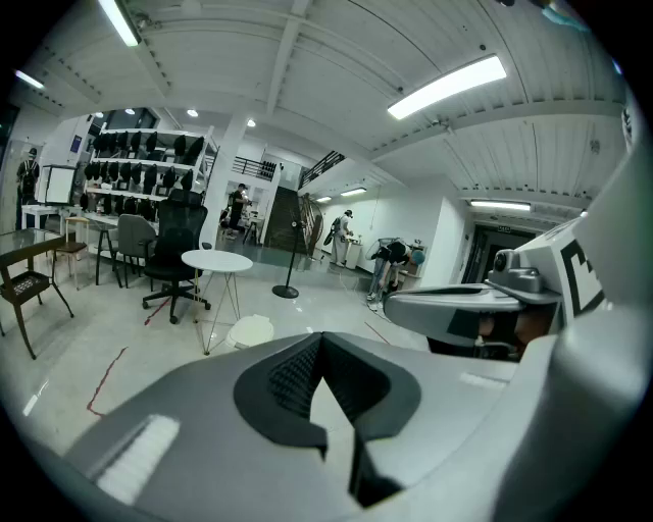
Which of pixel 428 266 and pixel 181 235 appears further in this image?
pixel 428 266

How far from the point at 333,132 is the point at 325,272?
2674 millimetres

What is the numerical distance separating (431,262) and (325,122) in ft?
10.647

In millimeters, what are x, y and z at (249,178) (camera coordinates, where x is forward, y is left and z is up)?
(6423, 3496, 3777)

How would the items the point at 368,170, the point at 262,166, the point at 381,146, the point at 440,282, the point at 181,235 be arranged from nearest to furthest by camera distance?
the point at 181,235, the point at 381,146, the point at 440,282, the point at 368,170, the point at 262,166

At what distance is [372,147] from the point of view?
8.153 feet

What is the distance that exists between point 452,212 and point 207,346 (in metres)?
4.521

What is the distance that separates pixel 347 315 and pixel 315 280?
104.6 cm

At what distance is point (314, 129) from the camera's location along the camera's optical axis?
2.196 metres

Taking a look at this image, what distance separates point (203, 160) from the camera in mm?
1414

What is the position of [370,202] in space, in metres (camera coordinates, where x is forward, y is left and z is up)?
(4.415, -1.452, 1.707)

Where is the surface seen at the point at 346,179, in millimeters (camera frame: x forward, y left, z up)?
(4460, -724, 2449)

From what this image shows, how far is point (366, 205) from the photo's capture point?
456.2cm

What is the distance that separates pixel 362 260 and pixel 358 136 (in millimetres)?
3114

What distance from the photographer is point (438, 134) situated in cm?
136.5

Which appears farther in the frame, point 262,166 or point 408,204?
point 262,166

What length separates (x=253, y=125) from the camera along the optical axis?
14.927 ft

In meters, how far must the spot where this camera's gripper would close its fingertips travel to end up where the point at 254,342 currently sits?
0.749

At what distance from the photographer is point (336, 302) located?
96.30 inches

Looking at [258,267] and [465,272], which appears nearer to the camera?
[258,267]

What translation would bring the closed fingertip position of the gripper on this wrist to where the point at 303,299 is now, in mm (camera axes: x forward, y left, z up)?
(2142, 303, -565)

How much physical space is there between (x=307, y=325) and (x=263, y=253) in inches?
85.67

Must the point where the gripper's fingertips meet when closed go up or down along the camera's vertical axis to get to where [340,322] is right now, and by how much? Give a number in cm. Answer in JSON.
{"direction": "down", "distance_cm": 76.3}

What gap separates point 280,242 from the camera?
4.523 meters

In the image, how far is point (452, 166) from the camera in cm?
209.8

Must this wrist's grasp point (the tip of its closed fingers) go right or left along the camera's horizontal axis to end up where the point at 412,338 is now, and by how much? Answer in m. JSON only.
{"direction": "right", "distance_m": 1.191}

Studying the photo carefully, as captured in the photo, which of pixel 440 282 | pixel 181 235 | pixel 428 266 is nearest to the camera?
pixel 181 235
